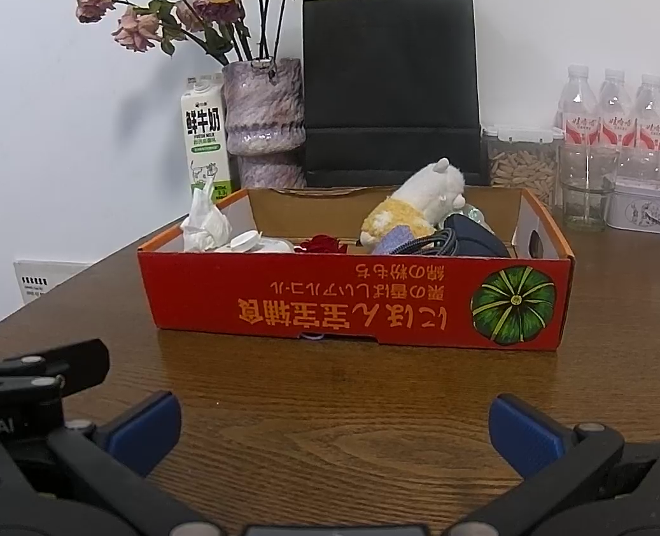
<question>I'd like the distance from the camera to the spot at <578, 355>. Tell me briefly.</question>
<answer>Roughly 0.301 meters from the viewpoint.</answer>
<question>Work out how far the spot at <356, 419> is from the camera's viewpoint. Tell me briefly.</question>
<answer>Around 0.265 meters.</answer>
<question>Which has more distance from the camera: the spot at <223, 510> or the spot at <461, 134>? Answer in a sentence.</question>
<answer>That's the spot at <461, 134>.</answer>
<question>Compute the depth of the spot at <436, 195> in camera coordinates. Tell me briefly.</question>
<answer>Estimated at 0.451 meters.</answer>
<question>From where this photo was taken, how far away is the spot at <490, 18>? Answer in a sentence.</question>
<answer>That's 0.636 meters.</answer>
